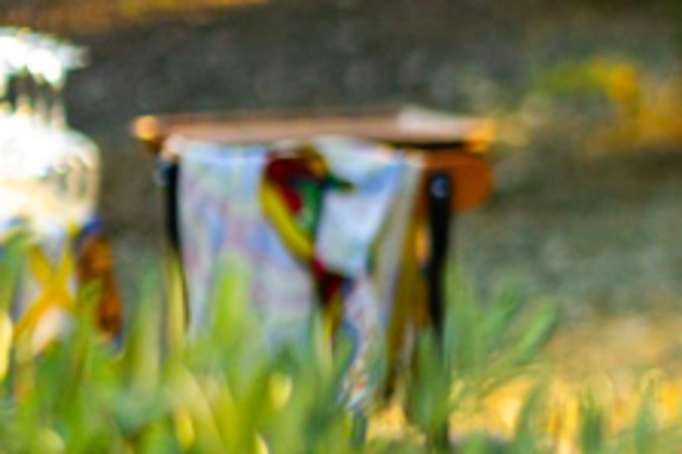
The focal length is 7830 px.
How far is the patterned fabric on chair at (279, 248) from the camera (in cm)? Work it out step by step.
Endpoints: (168, 167), (421, 167)
Physical span ≈ 27.5 cm
Span in the image = 421 - 168 = 253 px
Depth = focal length × physical span / span in the image = 7830 × 27.5 / 253 = 851.1 cm
